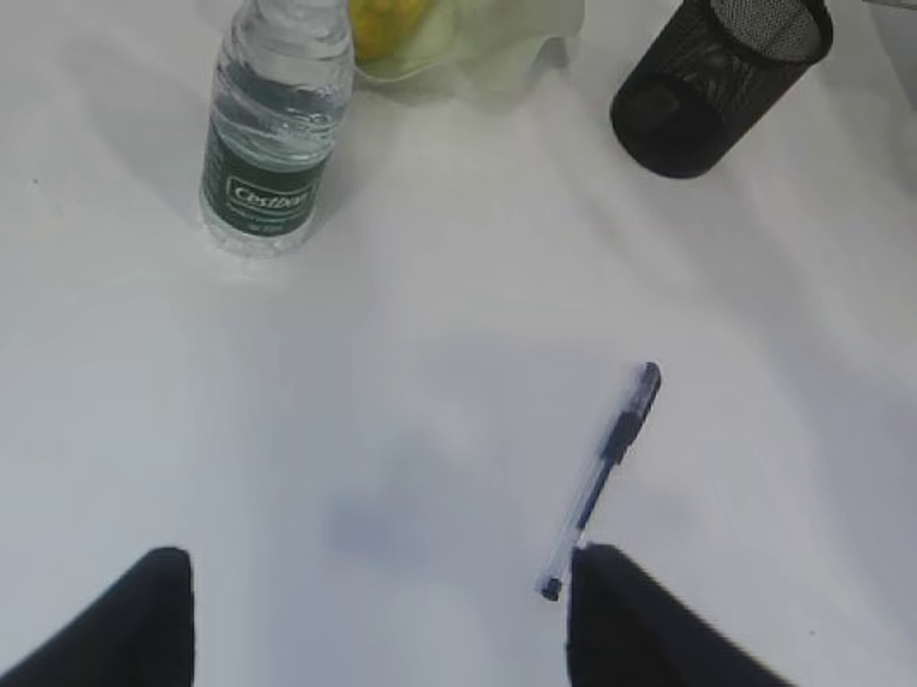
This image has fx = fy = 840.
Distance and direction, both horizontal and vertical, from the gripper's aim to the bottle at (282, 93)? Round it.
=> left by 4 cm, up by 6 cm
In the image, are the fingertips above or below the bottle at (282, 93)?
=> below
